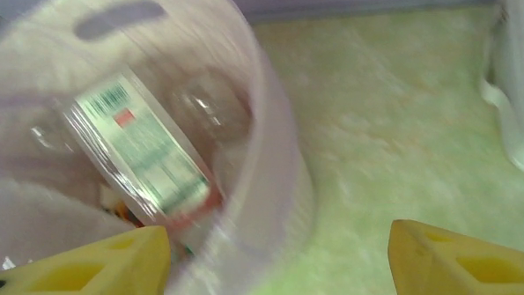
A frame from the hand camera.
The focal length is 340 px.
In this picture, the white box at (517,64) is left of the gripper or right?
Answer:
That's right.
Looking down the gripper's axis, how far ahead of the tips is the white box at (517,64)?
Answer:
Approx. 0.279 meters.
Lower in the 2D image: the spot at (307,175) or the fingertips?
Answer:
In the 2D image, the fingertips appear lower than the spot at (307,175).
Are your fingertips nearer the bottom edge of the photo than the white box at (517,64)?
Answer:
Yes.
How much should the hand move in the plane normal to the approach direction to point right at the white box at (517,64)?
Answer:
It's 0.261 meters right and 0.041 meters down in the gripper's frame.
